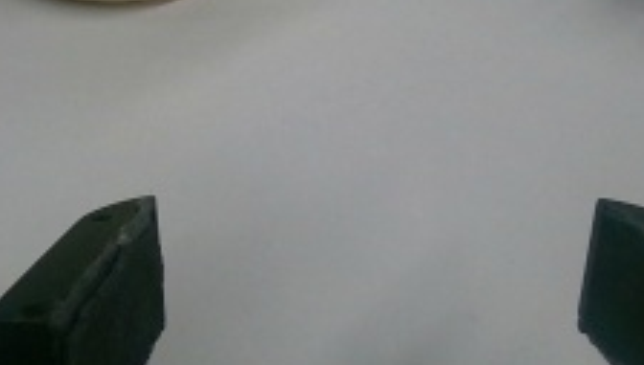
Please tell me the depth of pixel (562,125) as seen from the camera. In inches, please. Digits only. 9.5
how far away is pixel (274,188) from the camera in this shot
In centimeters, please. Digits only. 19.9
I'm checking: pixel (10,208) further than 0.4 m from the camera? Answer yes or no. No.
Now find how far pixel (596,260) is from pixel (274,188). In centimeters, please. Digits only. 11.8
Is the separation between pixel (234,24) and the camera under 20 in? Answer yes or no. Yes.
